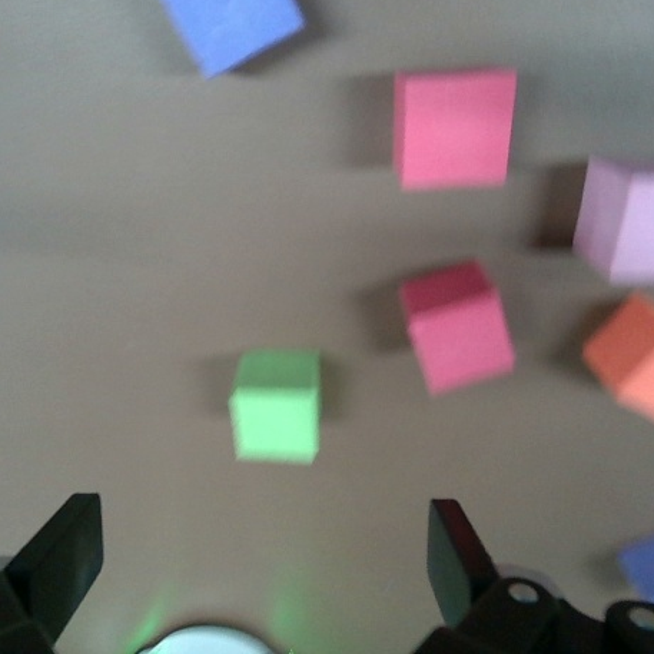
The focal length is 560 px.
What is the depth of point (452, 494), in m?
0.518
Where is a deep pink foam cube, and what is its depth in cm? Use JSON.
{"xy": [454, 306], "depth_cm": 36.4}
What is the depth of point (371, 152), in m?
0.377
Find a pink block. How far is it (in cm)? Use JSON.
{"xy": [454, 116], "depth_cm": 30.7}
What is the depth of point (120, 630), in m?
0.643
